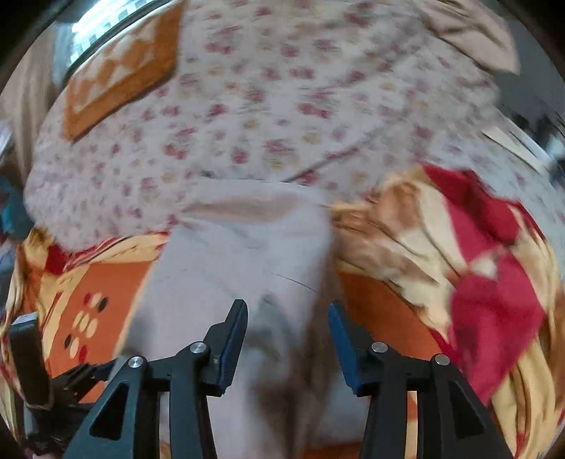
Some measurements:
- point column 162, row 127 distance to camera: 12.7 inches
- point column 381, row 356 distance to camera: 2.6 inches
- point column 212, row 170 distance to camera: 13.2 inches
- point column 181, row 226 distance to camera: 9.7 inches
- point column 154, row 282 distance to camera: 8.0 inches
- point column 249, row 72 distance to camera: 11.3 inches
